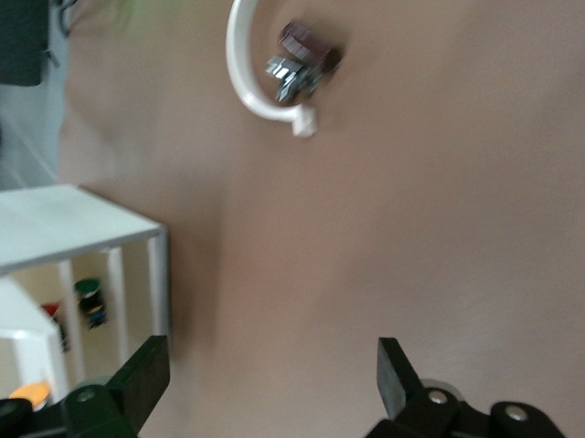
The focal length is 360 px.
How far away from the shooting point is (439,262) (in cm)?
32.2

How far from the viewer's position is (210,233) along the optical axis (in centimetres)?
51.7

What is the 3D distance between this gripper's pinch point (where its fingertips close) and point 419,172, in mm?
224

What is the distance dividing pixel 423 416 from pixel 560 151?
0.246 meters

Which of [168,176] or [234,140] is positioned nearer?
[234,140]

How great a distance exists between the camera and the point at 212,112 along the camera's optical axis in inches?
18.48

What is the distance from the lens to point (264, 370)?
501mm

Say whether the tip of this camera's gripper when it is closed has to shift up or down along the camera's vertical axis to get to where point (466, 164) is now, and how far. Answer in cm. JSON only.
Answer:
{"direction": "up", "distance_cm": 11.1}

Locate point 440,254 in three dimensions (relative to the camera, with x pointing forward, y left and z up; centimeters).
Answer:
(32.0, -13.1, -2.8)

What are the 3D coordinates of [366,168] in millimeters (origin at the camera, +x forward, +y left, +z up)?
(349, -70, 54)

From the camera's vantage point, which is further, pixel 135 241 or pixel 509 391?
pixel 135 241

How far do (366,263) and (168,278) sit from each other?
38.4 centimetres

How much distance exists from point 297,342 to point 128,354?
31.4 cm

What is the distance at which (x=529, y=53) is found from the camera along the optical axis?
0.835 feet

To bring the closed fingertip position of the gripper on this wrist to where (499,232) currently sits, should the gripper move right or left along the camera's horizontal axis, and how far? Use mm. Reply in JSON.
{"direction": "right", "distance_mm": 177}

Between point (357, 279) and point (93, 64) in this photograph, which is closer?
point (357, 279)

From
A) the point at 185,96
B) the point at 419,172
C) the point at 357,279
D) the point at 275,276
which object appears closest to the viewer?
the point at 419,172

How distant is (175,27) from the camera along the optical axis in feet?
1.591

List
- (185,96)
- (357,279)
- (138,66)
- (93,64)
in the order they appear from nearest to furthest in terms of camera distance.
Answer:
(357,279) < (185,96) < (138,66) < (93,64)

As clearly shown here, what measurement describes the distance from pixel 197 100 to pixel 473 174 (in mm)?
363

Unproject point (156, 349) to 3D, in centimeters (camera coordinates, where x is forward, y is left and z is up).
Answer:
(13.8, 5.4, -5.0)

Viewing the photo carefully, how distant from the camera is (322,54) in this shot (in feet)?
1.082

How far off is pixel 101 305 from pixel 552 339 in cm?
61.0

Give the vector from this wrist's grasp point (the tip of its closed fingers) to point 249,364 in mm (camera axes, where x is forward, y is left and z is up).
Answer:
(353, 56, -146)

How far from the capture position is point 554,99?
251mm

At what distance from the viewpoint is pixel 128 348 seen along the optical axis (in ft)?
1.897

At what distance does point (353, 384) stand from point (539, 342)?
0.662ft
